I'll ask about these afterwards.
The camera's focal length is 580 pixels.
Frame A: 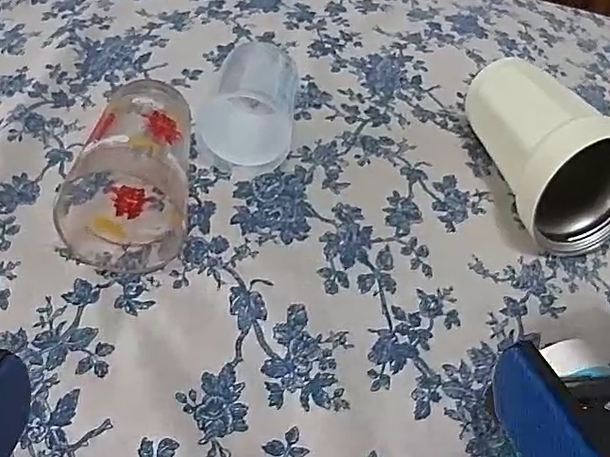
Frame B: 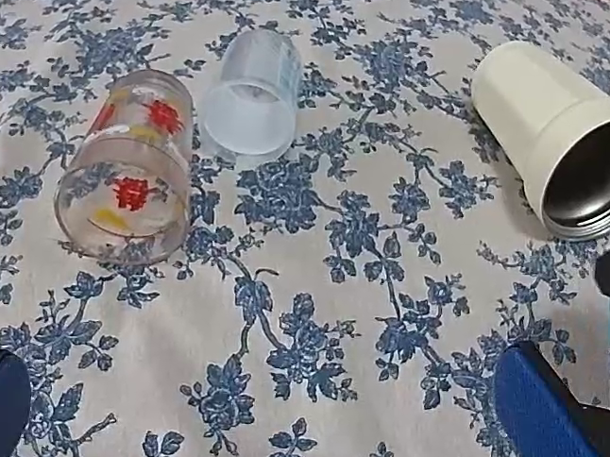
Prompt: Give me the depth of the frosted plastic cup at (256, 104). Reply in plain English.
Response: 35 cm from the camera.

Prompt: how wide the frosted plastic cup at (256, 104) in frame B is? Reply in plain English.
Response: Maybe 5 cm.

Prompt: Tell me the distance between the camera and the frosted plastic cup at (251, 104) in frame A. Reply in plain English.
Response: About 35 cm from the camera.

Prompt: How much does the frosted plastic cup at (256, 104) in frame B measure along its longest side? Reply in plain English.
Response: Estimated 9 cm.

